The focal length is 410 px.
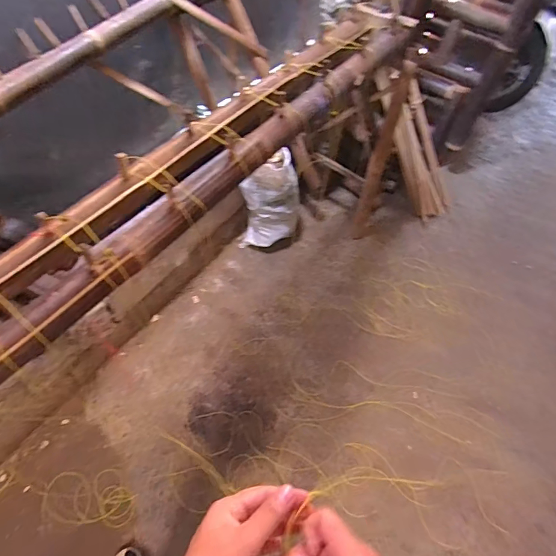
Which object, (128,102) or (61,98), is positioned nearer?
(61,98)

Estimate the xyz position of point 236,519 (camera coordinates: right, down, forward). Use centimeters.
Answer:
(-3.8, 22.2, 37.8)

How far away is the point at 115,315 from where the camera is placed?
1.380m

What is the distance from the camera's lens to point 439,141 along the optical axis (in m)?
1.971

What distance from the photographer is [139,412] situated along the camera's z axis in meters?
1.435

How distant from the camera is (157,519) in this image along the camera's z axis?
49.54 inches

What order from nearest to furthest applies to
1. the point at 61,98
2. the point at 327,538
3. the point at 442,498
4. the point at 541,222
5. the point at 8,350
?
the point at 327,538 < the point at 8,350 < the point at 442,498 < the point at 61,98 < the point at 541,222

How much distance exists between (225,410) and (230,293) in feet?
1.537

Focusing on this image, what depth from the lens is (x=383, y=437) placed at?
1.438m

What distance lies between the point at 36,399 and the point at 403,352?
1.345 meters

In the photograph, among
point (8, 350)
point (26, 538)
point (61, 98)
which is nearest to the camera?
point (8, 350)

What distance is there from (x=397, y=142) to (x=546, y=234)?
2.860ft

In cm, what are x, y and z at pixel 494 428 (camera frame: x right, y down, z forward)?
(78.3, 54.5, 149.2)

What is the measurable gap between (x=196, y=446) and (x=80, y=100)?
136.2 centimetres

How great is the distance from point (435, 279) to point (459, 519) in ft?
2.980

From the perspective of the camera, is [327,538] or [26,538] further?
[26,538]

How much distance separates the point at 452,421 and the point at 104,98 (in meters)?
1.832

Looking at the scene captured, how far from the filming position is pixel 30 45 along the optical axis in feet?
3.561

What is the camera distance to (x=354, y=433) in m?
1.450

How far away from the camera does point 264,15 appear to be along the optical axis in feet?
7.191

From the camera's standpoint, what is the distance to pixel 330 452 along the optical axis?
1.418 meters

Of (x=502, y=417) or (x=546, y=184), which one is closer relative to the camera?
(x=502, y=417)

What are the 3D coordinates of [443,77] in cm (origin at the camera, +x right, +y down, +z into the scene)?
(72.2, -87.2, 177.6)
